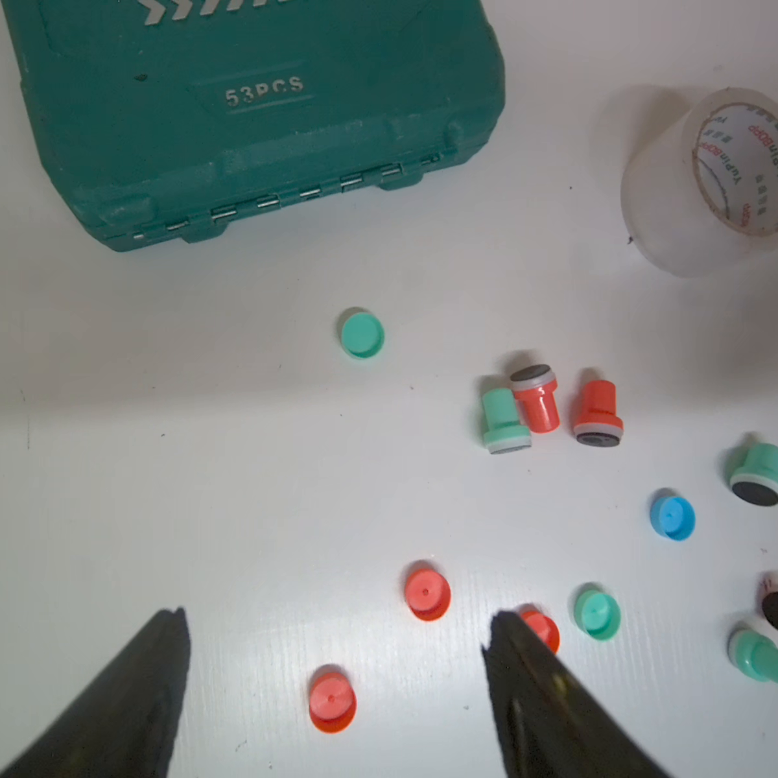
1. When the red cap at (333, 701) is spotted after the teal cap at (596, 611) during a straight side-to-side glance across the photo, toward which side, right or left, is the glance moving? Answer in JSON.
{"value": "left"}
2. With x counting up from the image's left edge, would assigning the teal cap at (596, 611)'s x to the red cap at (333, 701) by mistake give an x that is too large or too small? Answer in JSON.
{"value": "too large"}
